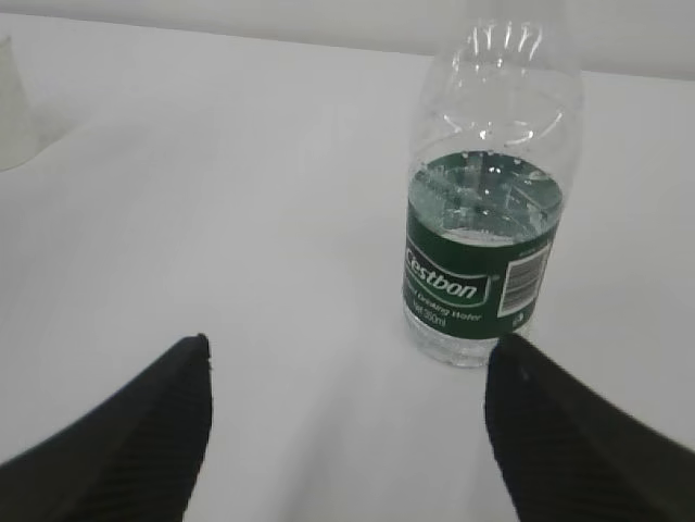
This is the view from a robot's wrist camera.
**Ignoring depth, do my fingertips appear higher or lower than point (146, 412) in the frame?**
higher

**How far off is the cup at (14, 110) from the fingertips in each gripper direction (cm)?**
left 22.8; up 0.0; forward 29.0

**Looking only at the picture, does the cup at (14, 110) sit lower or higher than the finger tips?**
higher

